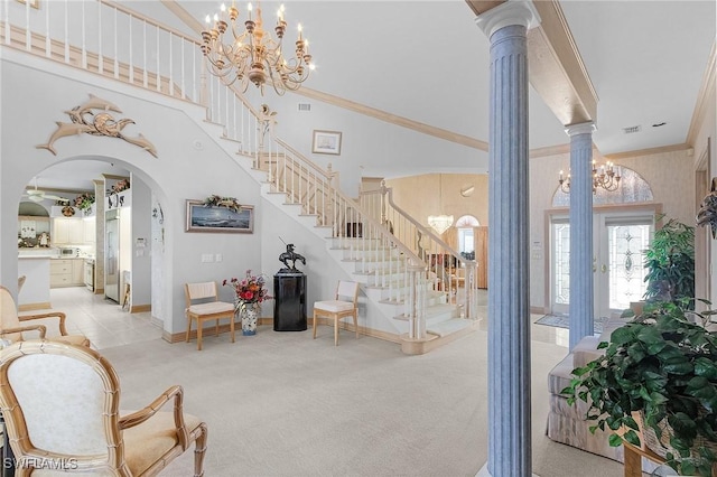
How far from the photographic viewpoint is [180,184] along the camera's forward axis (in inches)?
191

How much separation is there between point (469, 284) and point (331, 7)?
471 centimetres

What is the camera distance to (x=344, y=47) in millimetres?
5164

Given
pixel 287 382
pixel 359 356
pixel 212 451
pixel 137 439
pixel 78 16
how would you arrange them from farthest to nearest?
pixel 78 16 > pixel 359 356 > pixel 287 382 > pixel 212 451 > pixel 137 439

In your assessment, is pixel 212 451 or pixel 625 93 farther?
pixel 625 93

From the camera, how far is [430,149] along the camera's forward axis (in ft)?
24.0

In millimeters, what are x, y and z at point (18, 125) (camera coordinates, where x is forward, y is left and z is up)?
(3543, 3572, 1183)

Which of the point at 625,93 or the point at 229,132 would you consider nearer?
the point at 625,93

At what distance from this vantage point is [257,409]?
2.90 metres

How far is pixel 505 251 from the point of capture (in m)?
1.85

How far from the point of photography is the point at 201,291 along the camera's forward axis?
193 inches

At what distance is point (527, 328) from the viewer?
1847 mm

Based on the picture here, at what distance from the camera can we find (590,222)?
393 cm

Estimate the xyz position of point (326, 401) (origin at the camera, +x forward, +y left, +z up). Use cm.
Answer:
(304, 29, -147)

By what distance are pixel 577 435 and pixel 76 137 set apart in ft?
18.8

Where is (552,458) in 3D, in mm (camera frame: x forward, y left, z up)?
(2289, -1319, -1494)

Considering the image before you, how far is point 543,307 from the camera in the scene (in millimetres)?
7000

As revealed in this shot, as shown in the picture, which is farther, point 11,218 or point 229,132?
point 229,132

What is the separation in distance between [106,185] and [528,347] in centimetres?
953

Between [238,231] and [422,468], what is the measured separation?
4396mm

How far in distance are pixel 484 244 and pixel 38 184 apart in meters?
13.3

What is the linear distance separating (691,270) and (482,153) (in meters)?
3.94

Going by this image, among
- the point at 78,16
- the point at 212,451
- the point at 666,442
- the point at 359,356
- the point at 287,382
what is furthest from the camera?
the point at 78,16
